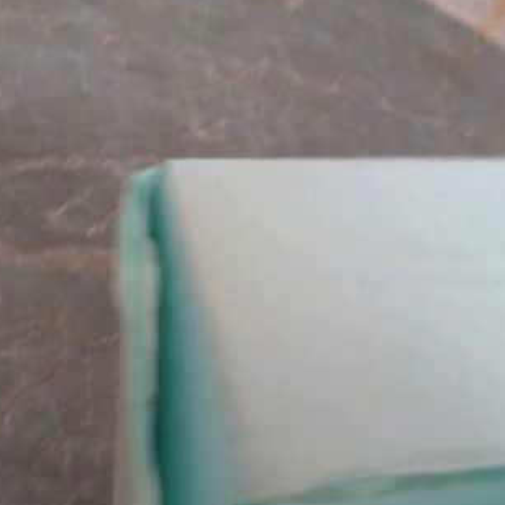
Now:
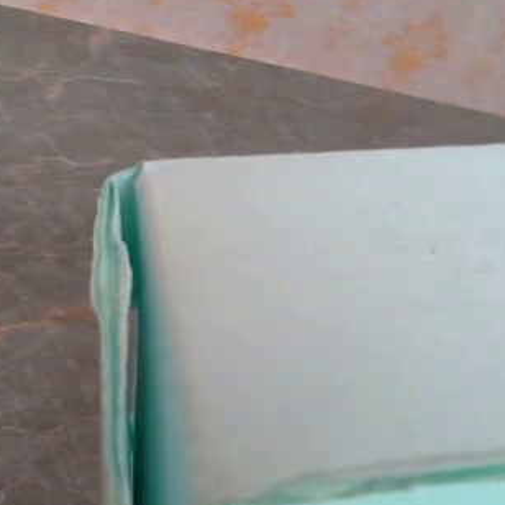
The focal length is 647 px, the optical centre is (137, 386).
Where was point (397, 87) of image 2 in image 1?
out of view
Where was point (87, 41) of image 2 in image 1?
out of view
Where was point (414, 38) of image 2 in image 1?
out of view
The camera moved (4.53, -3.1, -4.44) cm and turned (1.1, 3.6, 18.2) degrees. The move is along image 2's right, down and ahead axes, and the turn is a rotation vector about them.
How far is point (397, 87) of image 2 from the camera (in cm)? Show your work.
Match in image 1: out of view, so can't triangulate
Depth by eye ≈ 53.3 cm
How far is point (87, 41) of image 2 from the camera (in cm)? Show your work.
Match in image 1: out of view, so can't triangulate
Depth by eye ≈ 42.5 cm
